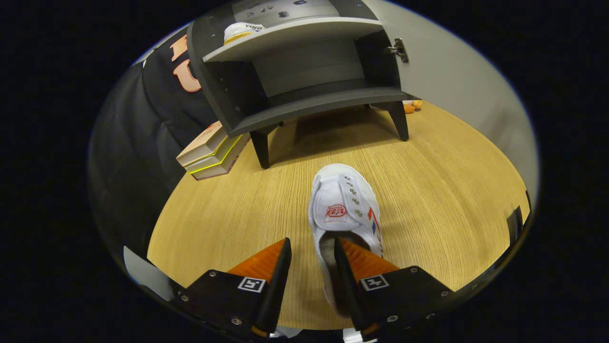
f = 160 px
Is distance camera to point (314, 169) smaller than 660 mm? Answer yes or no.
yes
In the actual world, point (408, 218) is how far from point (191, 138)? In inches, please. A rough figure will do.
37 in
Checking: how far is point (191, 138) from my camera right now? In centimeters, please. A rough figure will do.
63 cm
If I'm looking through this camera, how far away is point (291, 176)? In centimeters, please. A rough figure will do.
28 cm
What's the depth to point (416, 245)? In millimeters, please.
134 mm
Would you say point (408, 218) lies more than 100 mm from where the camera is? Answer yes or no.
yes
